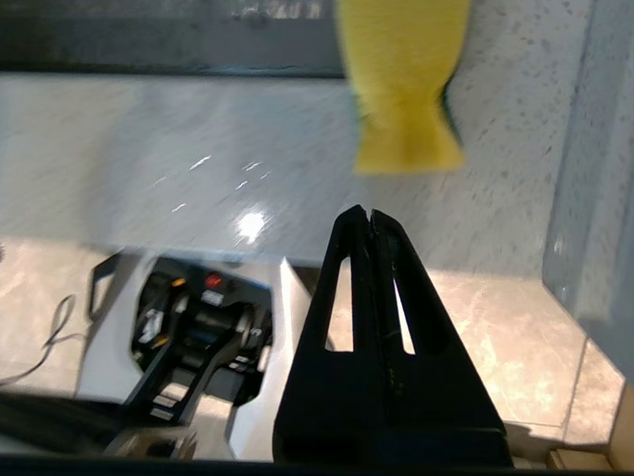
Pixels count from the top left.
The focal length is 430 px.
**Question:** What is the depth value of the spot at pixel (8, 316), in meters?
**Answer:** 1.67 m.

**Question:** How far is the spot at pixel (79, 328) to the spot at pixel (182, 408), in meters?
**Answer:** 0.85 m.

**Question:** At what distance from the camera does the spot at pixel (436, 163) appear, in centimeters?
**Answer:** 23 cm.

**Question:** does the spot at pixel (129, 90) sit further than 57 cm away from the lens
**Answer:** Nope.

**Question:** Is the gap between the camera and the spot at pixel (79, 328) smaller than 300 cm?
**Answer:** Yep.

